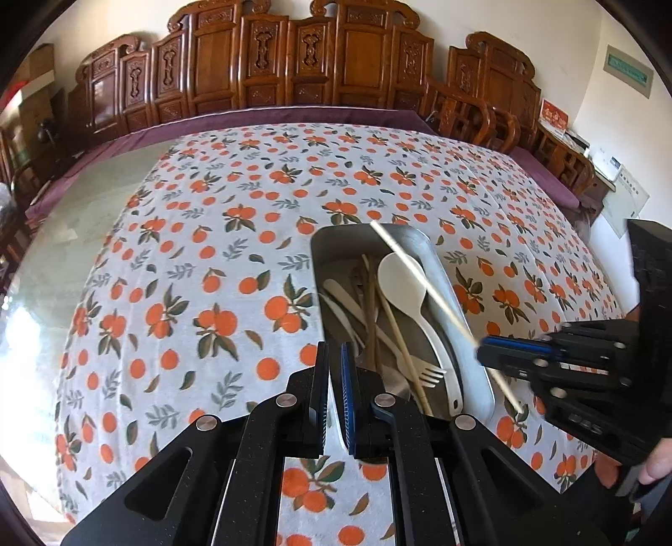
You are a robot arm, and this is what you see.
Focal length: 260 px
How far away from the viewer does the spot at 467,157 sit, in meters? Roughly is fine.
0.54 meters

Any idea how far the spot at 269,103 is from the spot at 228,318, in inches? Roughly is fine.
46 inches

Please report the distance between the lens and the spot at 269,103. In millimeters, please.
965 millimeters

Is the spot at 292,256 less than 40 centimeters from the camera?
yes

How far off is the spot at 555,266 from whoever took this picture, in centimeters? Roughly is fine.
34 centimeters

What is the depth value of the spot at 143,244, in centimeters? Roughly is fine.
28 centimeters

